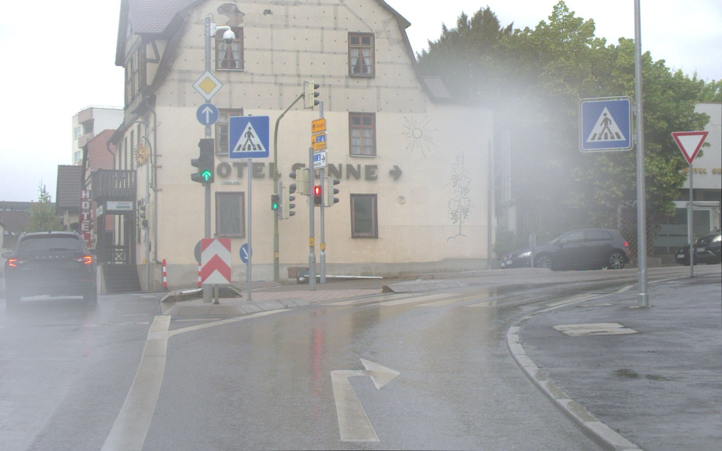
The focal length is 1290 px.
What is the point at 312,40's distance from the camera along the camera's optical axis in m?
47.9

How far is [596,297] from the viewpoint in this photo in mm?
23782

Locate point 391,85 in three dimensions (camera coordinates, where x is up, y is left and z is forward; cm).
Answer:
(509, -125, 4861)

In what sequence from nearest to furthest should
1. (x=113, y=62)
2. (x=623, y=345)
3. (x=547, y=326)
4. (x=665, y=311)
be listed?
(x=623, y=345), (x=547, y=326), (x=665, y=311), (x=113, y=62)

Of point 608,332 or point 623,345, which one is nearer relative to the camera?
point 623,345

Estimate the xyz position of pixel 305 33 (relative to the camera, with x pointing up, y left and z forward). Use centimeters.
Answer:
(691, 197, 4775)

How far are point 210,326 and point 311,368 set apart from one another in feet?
12.9

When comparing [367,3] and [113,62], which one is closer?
[113,62]

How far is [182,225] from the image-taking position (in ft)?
151

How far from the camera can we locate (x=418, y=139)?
160 ft

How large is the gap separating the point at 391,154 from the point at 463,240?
4280mm

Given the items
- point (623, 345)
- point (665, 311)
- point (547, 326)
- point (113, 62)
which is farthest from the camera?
point (113, 62)

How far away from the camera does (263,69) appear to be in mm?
47285

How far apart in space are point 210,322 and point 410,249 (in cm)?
2983

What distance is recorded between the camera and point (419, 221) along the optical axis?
159ft

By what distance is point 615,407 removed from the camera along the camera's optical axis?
9.97 meters

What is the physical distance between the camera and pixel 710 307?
62.5ft

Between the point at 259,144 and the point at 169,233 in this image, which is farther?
the point at 169,233

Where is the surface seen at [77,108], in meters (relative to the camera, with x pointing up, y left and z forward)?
(1.90, 4.78, 21.92)

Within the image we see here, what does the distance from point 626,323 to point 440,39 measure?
48.3m

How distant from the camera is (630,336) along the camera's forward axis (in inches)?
589

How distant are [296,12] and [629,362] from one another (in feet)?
119

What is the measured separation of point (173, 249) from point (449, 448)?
38249 millimetres
